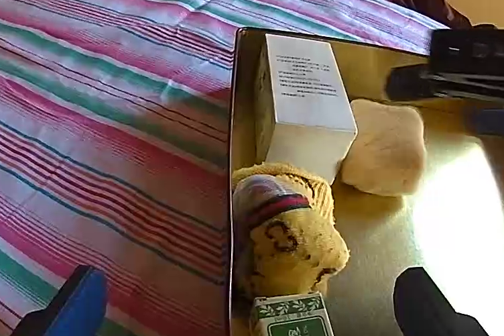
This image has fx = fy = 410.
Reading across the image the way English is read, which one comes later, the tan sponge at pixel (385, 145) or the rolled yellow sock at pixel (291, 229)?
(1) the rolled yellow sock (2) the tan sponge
2

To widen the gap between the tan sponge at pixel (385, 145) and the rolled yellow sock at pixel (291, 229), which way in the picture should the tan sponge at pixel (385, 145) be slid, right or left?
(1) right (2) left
1

